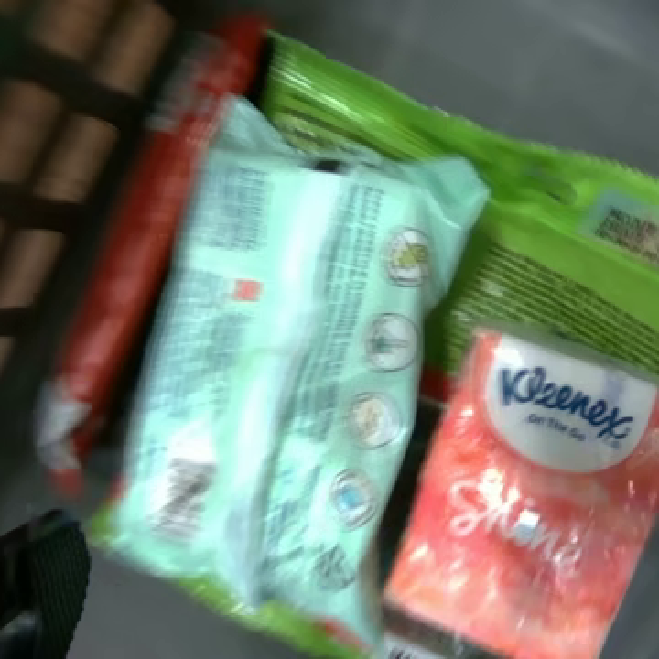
- From the wrist camera's view, if the gripper slides right, is it moving away from or toward the lime-green pouch at [606, 257]?
Options: toward | away from
- toward
- Which half of the picture would contain the red-and-white Kleenex tissue pack at [564, 432], right or left, after a flip that keeps the left and right edges where they are?
Options: right | left
- right
- Would the lime-green pouch at [606, 257] be in the half of this photo touching the neighbouring image if the neighbour went on the left?
Options: no | yes
- no
